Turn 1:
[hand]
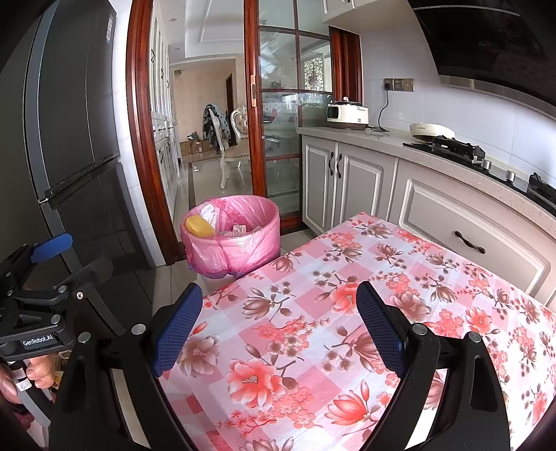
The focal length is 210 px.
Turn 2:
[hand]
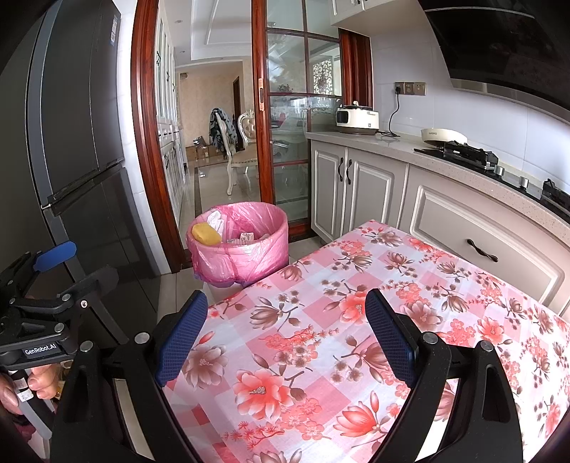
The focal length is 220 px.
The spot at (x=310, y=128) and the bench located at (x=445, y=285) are 1.393 m apart.
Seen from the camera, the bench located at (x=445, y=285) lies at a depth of 0.367 m.
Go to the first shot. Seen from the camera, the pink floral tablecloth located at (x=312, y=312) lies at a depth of 0.330 m.
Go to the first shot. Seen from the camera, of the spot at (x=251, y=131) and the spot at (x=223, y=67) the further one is the spot at (x=223, y=67).
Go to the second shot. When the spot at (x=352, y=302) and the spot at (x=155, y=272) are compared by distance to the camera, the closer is the spot at (x=352, y=302).
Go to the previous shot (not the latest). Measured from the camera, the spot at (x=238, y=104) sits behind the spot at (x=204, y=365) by 4.060 m.
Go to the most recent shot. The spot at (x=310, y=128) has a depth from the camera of 1.440 m.
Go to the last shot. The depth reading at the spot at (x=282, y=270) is 0.450 m.
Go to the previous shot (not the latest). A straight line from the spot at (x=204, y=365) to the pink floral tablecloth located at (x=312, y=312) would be 0.191 m long.
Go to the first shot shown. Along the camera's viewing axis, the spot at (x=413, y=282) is 0.360 m out.
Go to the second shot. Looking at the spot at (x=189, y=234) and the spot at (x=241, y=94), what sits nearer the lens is the spot at (x=189, y=234).
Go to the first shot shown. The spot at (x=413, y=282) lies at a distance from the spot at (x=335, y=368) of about 0.240 m.
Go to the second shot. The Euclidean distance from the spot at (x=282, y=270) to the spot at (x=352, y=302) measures 0.159 m.
